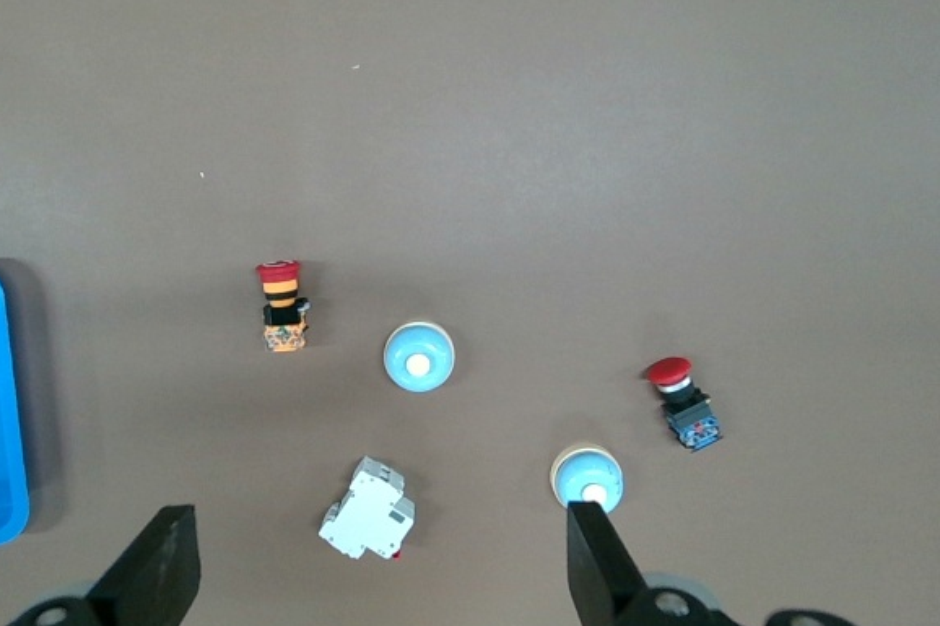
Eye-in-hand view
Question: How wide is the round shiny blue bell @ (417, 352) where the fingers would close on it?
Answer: I'd put it at 61 millimetres.

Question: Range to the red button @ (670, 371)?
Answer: It's about 549 millimetres away.

